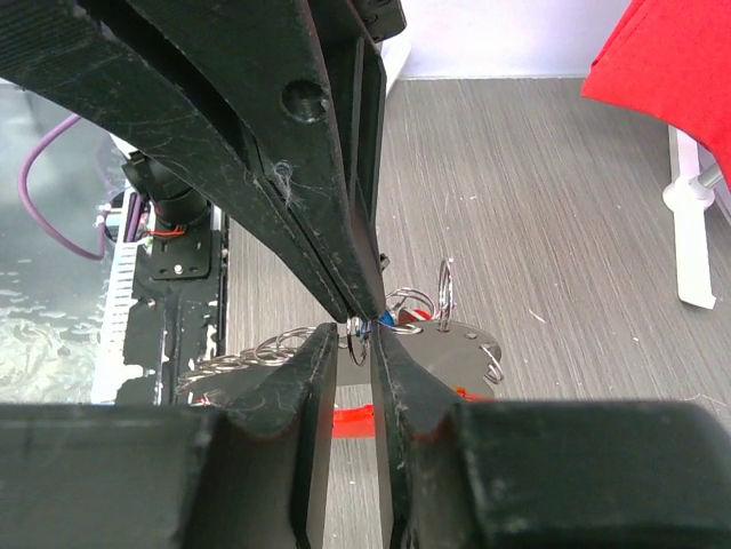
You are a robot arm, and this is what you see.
the point at (99, 297) distance to camera	52.0 centimetres.
depth order the point at (668, 525) vs the point at (103, 121) - farther	The point at (103, 121).
the point at (75, 256) depth beyond the point at (448, 394)	45.5 centimetres.
estimated 3D distance, the point at (103, 121) to the point at (448, 394)	8.1 centimetres.
camera-to-point at (326, 126) distance	8.6 centimetres.
the point at (79, 337) depth estimate	49.7 centimetres.
